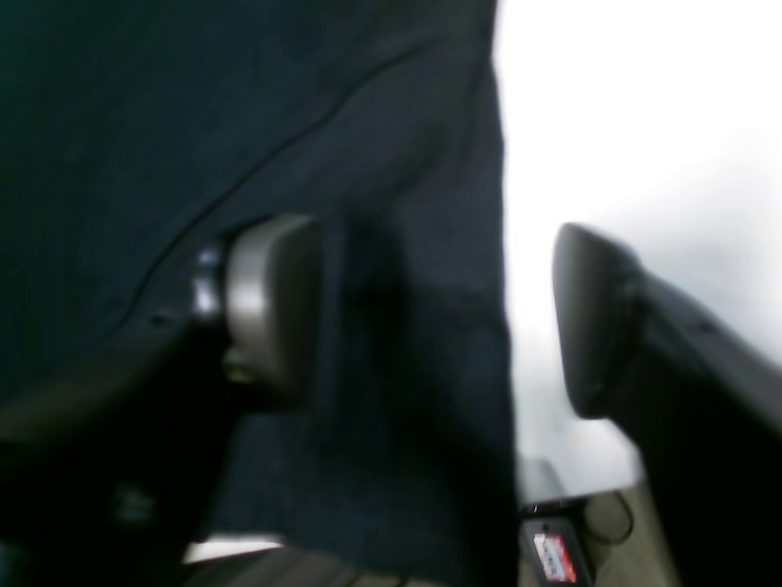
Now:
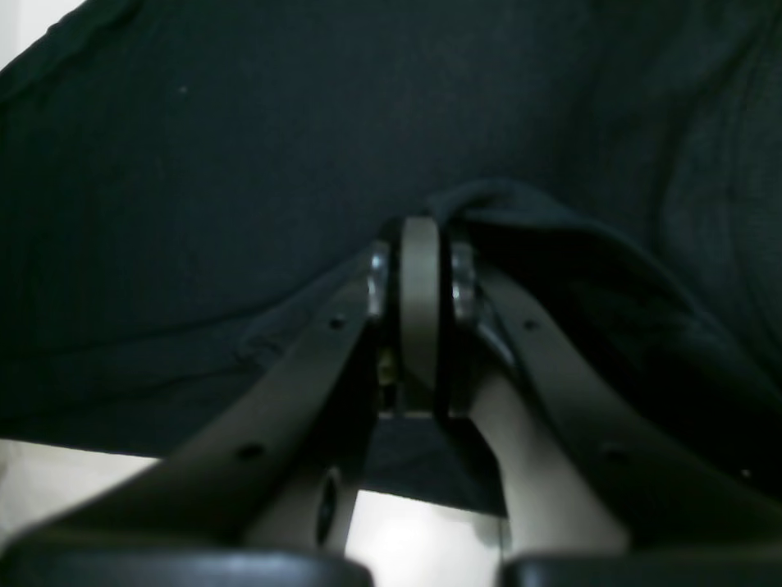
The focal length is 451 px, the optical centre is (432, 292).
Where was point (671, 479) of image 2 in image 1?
on the gripper
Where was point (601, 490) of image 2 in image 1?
on the gripper
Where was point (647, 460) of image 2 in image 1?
on the gripper
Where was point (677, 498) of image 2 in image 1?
on the gripper
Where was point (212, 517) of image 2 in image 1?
on the gripper
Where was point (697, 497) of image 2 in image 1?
on the gripper
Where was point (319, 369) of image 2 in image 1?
on the gripper
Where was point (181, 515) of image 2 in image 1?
on the gripper
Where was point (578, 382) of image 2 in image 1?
on the gripper
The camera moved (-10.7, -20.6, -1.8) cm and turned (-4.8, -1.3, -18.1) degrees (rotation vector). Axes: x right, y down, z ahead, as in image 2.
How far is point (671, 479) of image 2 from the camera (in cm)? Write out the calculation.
Same point in image 1: it moves with the camera, so can't triangulate
Depth by eye ≈ 5.3 cm
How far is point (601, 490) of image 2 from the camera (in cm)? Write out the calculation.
Same point in image 1: it moves with the camera, so can't triangulate
Depth by eye ≈ 5.1 cm
